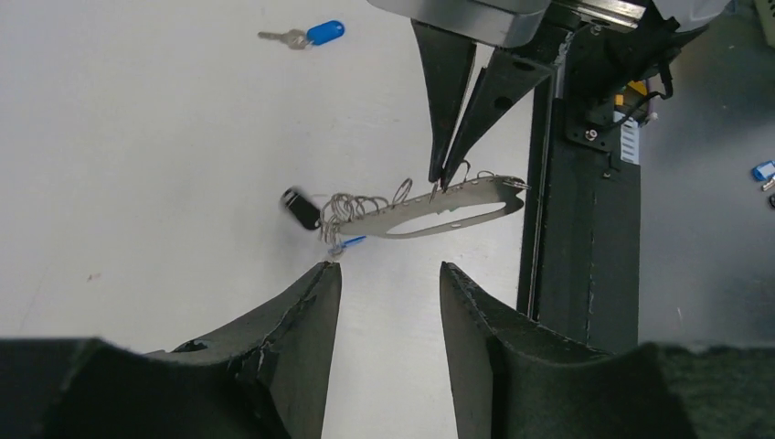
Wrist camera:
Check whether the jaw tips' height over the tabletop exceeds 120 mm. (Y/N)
Y
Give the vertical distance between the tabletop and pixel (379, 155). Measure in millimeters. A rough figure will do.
0 mm
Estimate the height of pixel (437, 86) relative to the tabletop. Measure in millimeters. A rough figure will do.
256 mm
